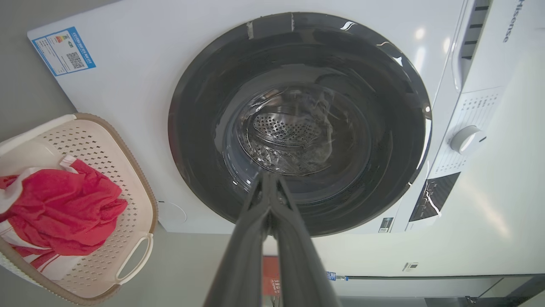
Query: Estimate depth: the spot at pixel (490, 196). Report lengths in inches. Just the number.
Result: 23.2
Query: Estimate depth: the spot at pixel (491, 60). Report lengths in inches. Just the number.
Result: 12.6
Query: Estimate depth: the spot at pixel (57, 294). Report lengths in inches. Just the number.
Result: 11.5
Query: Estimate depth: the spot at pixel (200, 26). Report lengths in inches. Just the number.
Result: 12.2
